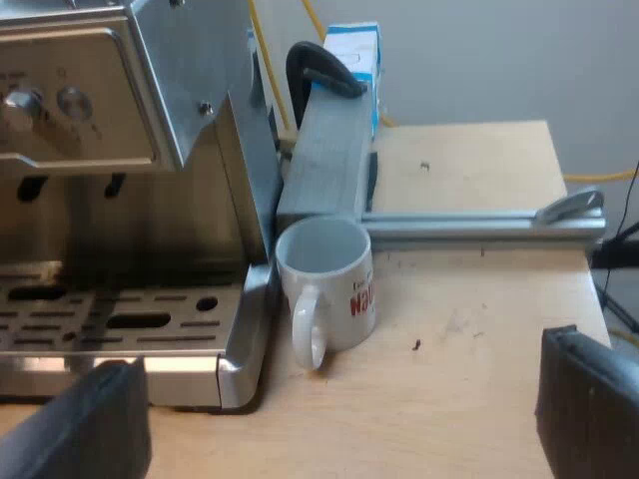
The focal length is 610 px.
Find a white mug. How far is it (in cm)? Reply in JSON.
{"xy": [325, 284], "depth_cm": 48.9}
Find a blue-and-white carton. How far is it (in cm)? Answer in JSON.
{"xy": [350, 49], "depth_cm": 88.5}
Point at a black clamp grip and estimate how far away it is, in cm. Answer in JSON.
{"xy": [319, 71], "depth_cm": 79.2}
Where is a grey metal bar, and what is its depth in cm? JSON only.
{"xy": [329, 160], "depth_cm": 65.8}
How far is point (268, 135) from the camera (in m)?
0.586
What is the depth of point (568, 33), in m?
1.180
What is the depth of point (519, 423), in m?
0.470
